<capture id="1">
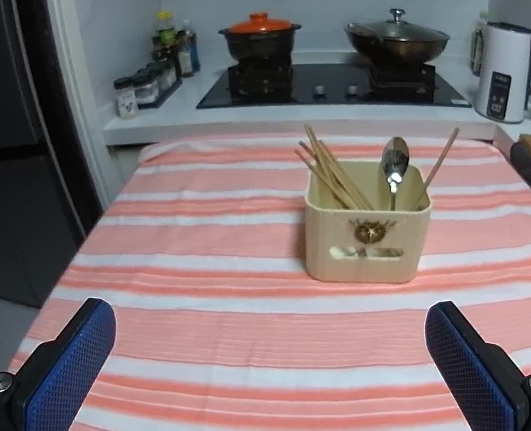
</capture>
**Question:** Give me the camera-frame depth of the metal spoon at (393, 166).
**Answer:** 51.0 centimeters

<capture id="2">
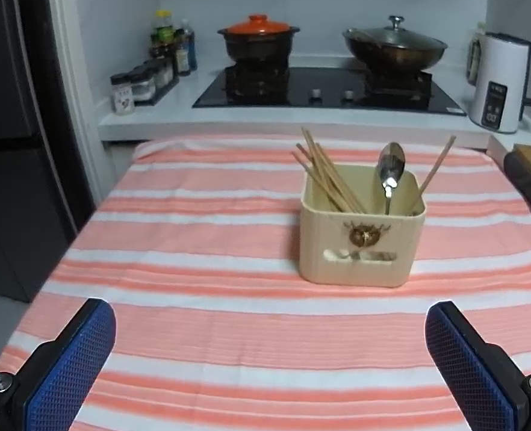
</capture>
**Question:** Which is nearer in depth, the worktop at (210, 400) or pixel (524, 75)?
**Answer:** the worktop at (210, 400)

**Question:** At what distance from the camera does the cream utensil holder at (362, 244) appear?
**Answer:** 46.5 centimeters

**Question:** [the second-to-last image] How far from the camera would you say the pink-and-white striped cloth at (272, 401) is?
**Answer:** 37.8 centimeters

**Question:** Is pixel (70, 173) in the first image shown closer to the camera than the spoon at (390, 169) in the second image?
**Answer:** nope

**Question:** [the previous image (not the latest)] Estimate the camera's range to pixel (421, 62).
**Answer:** 94.7 centimeters

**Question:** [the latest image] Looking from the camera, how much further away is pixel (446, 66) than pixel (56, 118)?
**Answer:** 41.6 centimeters

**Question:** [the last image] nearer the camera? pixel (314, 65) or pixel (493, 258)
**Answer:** pixel (493, 258)

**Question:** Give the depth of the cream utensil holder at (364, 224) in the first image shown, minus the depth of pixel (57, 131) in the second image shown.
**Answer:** -42.1 centimeters

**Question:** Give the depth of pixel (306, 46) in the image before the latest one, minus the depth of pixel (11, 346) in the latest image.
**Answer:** 88.3 centimeters

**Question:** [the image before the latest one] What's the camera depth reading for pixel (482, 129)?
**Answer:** 80.3 centimeters

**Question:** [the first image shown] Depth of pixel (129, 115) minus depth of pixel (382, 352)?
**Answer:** 55.1 centimeters

